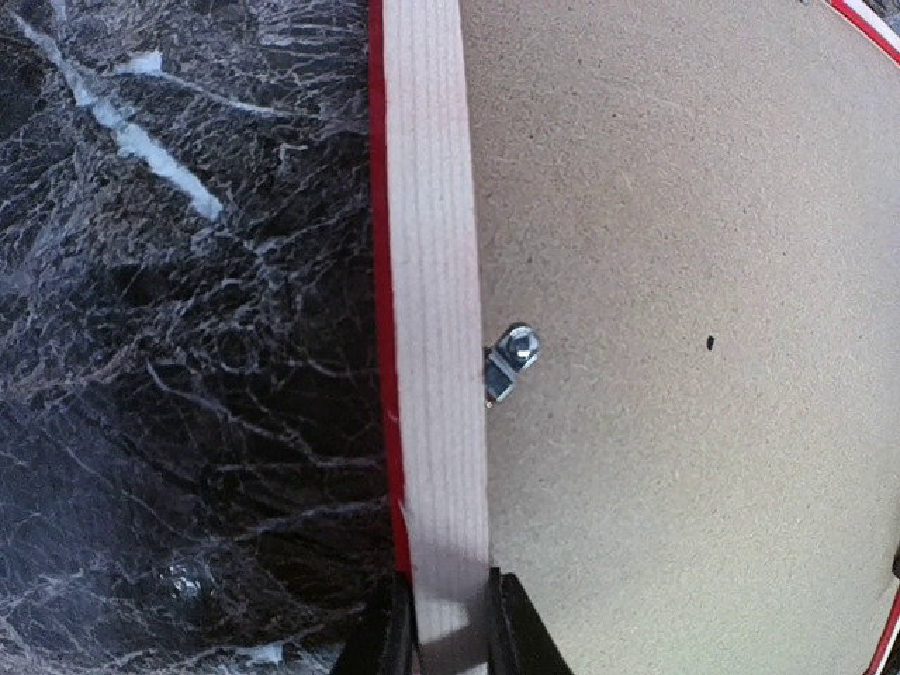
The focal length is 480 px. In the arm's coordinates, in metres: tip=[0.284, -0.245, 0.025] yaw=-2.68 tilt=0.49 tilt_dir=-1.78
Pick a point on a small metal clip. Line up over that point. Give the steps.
Small metal clip: pixel (511, 357)
Where the gripper would land: (449, 594)
Error right in the image ≈ 0.014 m
Error up in the image ≈ 0.050 m
Image right, in the arm's axes = (cos(yaw), sin(yaw)) = (cos(-2.68), sin(-2.68)) = (-0.895, -0.445)
Image up, in the arm's axes = (-sin(yaw), cos(yaw)) = (0.445, -0.895)
Move = error right · image right + error up · image up = 0.014 · (-0.895, -0.445) + 0.050 · (0.445, -0.895) = (0.010, -0.051) m
Goal = tip + move = (0.284, -0.245) + (0.010, -0.051) = (0.294, -0.296) m
Length of the move = √(0.010² + (-0.051)²) = 0.052 m
Lined up to begin with (within 0.02 m)? 0.052 ≥ 0.02, so no
